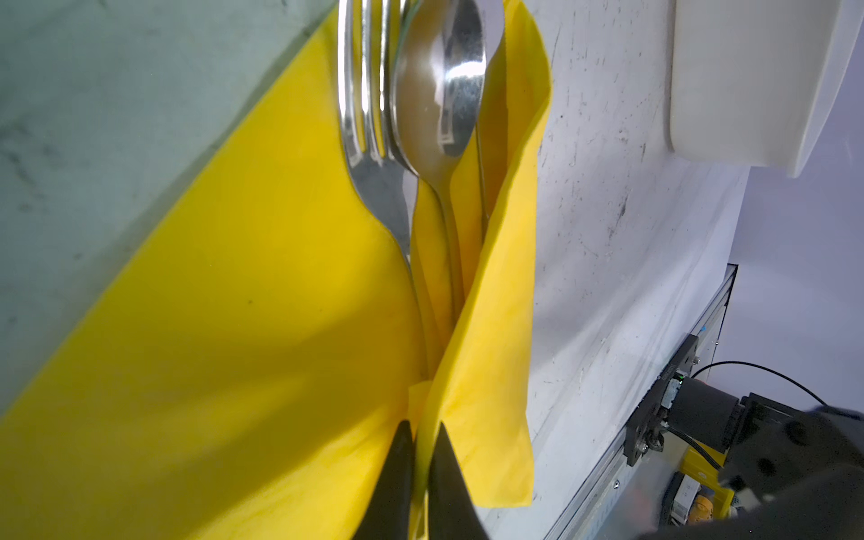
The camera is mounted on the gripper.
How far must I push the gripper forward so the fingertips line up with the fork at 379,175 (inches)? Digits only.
1.1
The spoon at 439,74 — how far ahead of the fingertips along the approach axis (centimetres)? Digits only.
3.0
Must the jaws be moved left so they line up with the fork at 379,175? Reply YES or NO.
YES
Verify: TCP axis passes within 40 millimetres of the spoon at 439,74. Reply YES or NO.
NO
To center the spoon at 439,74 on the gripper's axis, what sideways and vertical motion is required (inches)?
0.2 to the right, then 3.7 up
